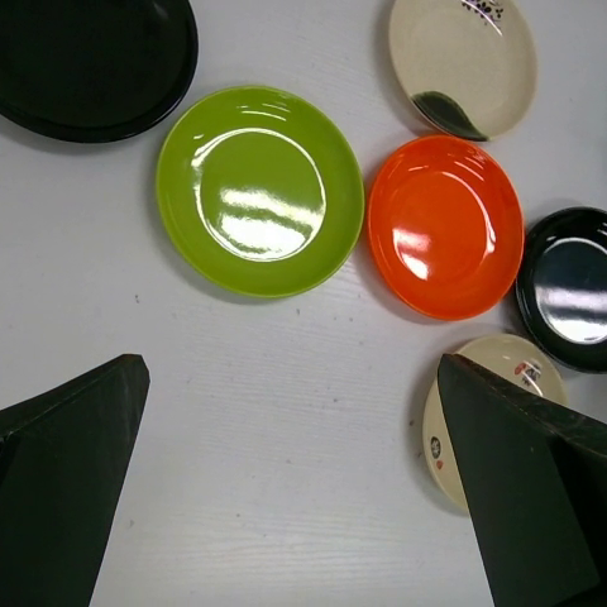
Sorting detections by x ascending, would the cream plate at <464, 56> come before or after an object sitting exactly at the image centre?
A: after
B: before
A
Which way should the camera turn, right or left, for the cream plate at <464, 56> to still be visible after whatever is at the centre of the current view has left the frame?
A: left
B: right
B
If this image were projected onto a see-through screen, is the orange plate at <445, 215> on the left or right for viewers behind the screen?
A: left
B: right
A
Which way should the black plate at <80, 70> slide to reach the nearer side edge of the photo, right or left?
A: left
B: right
A
